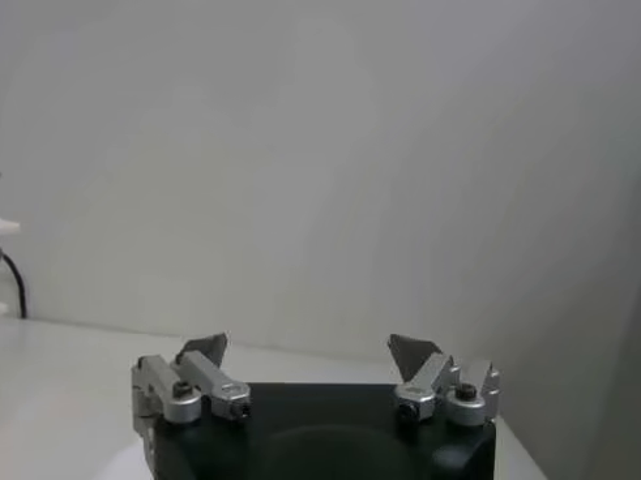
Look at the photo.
(1) If I'm looking through this camera, how far away is the surface at (357,124)? Tell me briefly.
Solution: Roughly 537 millimetres.
(2) Please determine how far apart the surface at (257,99) and the surface at (92,257) are. Tell me briefly.
Solution: Just about 315 millimetres.
(3) Please determine how far apart the surface at (336,257) and the surface at (357,124) are. Tell me briefly.
Solution: 171 millimetres or so.
(4) Please report the distance between the lens and the surface at (184,455). Tell me briefly.
Solution: Around 121 millimetres.
(5) What's the camera depth reading for the surface at (92,257)? Tell me briefly.
Solution: It's 573 millimetres away.
